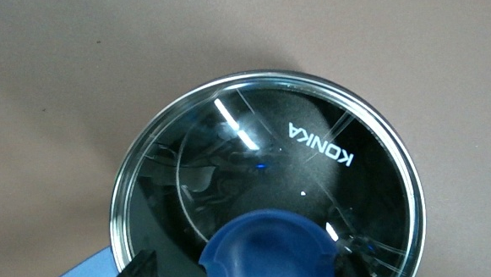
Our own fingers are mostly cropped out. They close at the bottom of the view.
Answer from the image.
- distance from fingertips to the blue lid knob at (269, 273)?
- ~0.018 m
